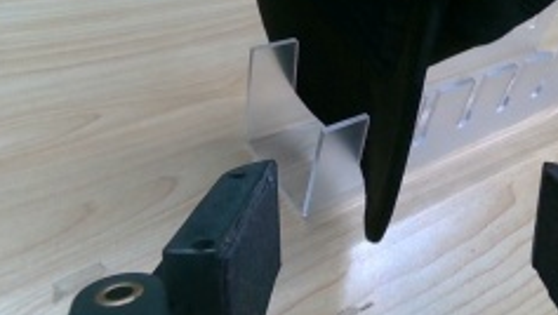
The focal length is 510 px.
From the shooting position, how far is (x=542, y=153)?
33.7cm

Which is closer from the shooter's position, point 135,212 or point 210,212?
point 210,212

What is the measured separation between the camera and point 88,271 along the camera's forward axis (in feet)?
0.81

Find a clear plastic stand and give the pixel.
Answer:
(316, 130)

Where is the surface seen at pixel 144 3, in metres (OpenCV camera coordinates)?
(-0.097, -0.114, 0.401)

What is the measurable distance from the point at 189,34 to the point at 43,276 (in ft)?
0.66

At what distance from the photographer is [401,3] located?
0.20m

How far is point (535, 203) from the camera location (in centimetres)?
30.4

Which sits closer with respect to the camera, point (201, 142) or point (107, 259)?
point (107, 259)

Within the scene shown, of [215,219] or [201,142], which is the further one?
[201,142]

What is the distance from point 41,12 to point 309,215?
9.36 inches

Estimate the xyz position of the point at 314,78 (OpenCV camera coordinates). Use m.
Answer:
(0.020, -0.042, 0.274)

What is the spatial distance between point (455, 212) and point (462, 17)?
0.621ft

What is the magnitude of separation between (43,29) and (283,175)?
193 millimetres

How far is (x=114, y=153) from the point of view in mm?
297

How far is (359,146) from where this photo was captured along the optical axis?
10.06 inches

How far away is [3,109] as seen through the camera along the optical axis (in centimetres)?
31.1

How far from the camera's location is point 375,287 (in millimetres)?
254
